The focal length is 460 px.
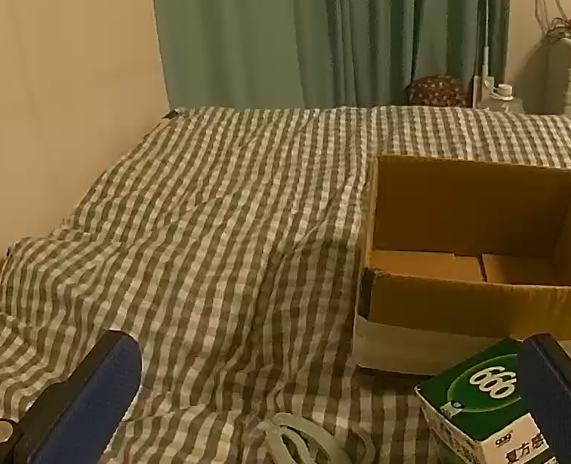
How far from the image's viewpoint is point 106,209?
0.557 m

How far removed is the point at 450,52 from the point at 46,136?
223.5 centimetres

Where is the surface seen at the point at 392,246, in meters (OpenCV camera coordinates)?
(0.113, 0.016, 0.473)

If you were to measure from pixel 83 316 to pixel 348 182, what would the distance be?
355mm

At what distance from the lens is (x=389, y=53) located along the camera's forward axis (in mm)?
2267

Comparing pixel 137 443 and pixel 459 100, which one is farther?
pixel 459 100

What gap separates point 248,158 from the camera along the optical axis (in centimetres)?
66.7

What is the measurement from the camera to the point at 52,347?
403 millimetres

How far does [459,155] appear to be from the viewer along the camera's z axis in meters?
0.599

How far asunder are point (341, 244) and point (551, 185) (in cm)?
22.9

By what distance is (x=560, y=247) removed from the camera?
1.390 feet

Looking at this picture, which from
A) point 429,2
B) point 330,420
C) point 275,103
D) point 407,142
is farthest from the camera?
point 429,2

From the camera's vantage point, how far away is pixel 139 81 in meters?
0.737

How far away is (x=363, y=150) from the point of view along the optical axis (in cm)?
64.8

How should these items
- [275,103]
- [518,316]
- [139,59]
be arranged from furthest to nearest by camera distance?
1. [275,103]
2. [139,59]
3. [518,316]

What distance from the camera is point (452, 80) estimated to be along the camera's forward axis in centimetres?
220.2

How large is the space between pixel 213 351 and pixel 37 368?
0.182 meters

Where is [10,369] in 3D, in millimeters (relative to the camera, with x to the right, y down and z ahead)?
(-271, 137, 374)

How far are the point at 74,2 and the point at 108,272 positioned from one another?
39.8 centimetres

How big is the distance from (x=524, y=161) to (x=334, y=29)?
73.90 inches

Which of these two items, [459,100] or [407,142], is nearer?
[407,142]

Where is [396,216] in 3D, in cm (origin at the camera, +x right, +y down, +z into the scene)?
(11.2, -1.5, 45.3)

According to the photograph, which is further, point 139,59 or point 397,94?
point 397,94
